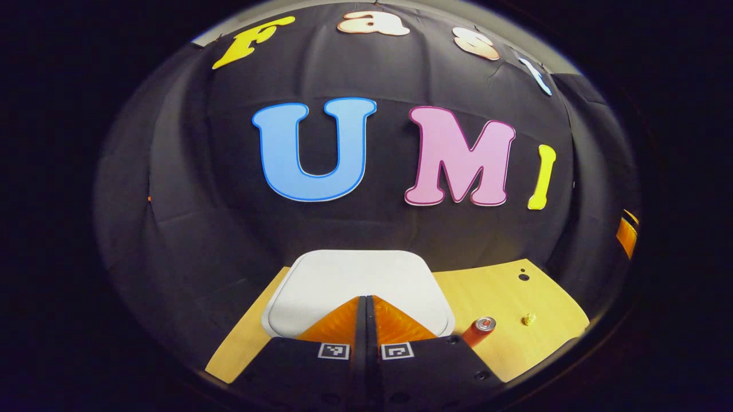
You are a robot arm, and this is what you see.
Under 70 cm from the camera, the spot at pixel x=480, y=132? Yes or no? Answer: yes
How far away does the spot at pixel x=219, y=150 sit from the point where this was shot? [centimeters] Just the number. Answer: 40.3
How far off is the spot at pixel x=279, y=298 from whoever took this picture? [centimeters] Just the number. Answer: 17.8
